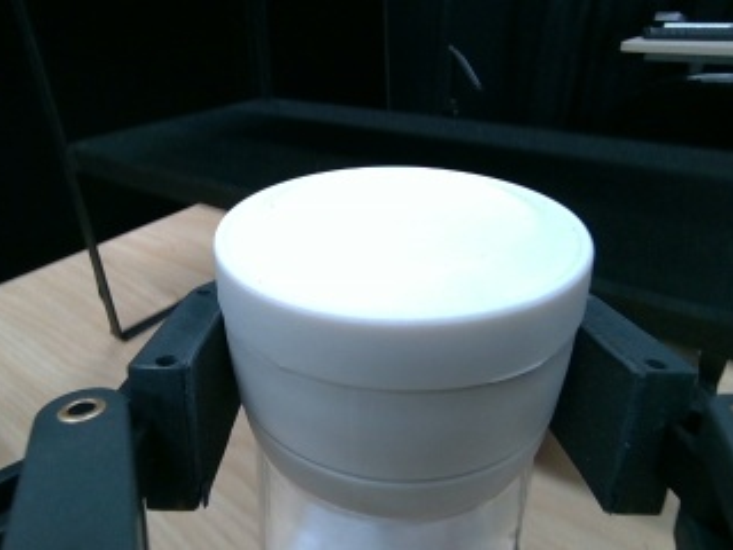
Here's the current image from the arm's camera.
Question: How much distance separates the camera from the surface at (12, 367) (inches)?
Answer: 16.4 inches.

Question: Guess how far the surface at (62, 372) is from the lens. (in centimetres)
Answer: 41.1 centimetres.

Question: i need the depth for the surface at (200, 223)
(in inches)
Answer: 26.6 inches.

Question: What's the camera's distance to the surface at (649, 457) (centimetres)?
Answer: 7.2 centimetres.

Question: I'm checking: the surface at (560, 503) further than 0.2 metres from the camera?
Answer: Yes.

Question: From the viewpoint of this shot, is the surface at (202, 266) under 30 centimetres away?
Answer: No.

